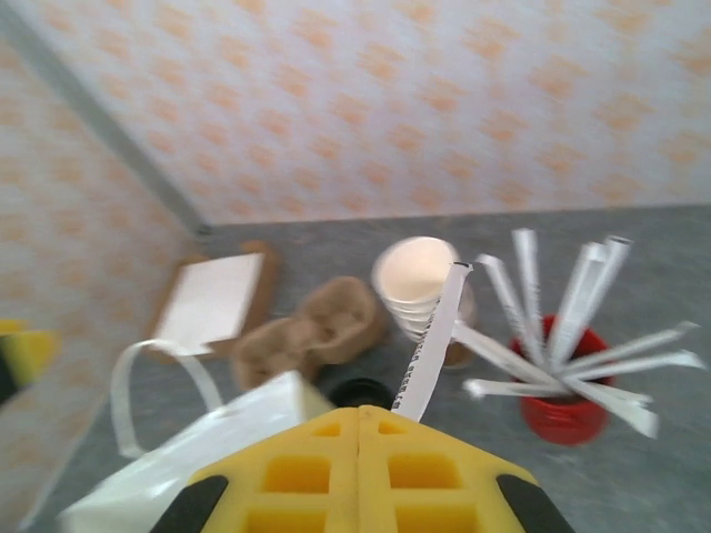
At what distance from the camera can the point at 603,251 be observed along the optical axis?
0.393 m

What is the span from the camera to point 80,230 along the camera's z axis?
0.809 meters

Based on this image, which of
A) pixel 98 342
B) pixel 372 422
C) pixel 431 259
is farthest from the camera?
pixel 98 342

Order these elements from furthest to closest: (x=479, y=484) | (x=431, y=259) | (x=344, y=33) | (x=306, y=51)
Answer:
(x=306, y=51) → (x=344, y=33) → (x=431, y=259) → (x=479, y=484)

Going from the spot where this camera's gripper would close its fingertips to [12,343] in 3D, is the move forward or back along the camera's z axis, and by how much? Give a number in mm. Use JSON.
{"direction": "forward", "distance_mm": 178}

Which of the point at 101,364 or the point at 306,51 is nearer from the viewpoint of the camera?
the point at 306,51

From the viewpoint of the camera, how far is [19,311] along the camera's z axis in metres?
0.724

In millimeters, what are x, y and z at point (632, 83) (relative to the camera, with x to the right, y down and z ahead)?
(317, -208, 499)

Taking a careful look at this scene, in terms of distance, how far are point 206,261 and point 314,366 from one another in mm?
395

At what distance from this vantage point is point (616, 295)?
1.820ft

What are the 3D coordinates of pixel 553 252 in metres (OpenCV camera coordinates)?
(0.281, -0.015, 0.628)

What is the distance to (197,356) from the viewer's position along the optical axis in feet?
2.397

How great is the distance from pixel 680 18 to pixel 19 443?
109.8cm

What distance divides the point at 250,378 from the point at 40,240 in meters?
0.479

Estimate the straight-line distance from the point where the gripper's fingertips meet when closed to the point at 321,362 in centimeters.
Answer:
51.8

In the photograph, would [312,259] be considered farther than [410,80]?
Yes

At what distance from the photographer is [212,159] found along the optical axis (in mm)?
845

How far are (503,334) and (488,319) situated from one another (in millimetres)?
32

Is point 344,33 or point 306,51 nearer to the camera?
point 344,33

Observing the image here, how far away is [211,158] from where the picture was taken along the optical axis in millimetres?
846

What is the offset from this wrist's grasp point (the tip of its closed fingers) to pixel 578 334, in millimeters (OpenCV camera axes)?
(217, 37, 337)

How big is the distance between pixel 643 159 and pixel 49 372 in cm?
100.8

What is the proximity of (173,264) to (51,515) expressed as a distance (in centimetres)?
51.0

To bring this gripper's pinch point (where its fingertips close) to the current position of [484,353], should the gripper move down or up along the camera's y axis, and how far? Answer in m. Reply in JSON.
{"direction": "down", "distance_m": 0.049}

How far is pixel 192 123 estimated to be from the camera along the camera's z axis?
2.579ft

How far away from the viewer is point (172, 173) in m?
0.926

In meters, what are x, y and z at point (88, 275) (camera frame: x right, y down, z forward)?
(-0.520, 0.025, 0.824)
